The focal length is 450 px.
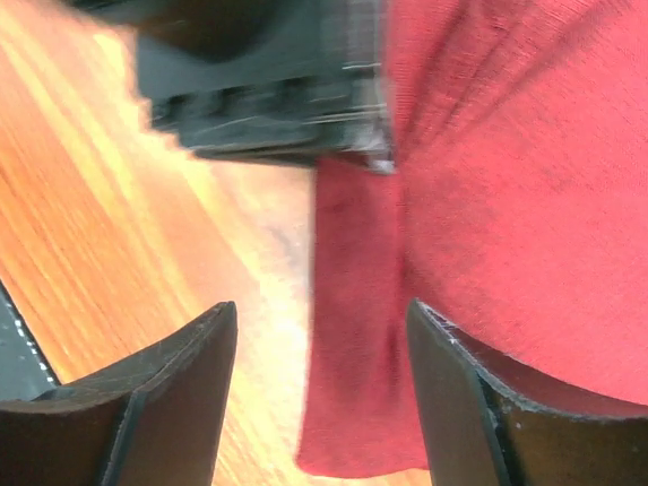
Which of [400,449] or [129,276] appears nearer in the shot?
[400,449]

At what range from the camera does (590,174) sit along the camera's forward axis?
203 mm

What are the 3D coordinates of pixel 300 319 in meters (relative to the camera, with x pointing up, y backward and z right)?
(-0.040, -0.229, -0.012)

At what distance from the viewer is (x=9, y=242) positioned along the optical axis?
259mm

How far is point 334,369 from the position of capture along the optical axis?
0.218 meters

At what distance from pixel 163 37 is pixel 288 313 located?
0.150 m

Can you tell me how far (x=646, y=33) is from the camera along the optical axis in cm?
19.7

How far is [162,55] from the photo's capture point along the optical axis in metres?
0.134

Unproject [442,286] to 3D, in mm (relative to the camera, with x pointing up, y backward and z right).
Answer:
(-21, -216, 58)

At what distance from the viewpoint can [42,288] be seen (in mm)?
255

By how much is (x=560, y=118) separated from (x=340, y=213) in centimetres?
11.0

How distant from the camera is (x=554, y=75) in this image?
205 mm

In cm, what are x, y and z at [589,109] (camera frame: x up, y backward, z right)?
(6.1, -20.3, 12.1)

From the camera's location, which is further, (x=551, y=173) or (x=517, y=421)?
(x=551, y=173)

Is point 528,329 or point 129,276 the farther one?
point 129,276

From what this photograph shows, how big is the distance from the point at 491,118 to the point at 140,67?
0.154m

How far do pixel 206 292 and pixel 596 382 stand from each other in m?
0.197

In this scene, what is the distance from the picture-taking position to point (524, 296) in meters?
0.209

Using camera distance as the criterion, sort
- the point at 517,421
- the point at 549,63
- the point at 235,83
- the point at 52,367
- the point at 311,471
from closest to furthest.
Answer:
the point at 517,421
the point at 235,83
the point at 549,63
the point at 311,471
the point at 52,367

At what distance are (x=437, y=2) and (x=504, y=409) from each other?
0.651ft

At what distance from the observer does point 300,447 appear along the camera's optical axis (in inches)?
9.00

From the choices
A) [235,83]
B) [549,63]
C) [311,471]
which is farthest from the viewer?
[311,471]

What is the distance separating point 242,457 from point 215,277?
0.098 metres
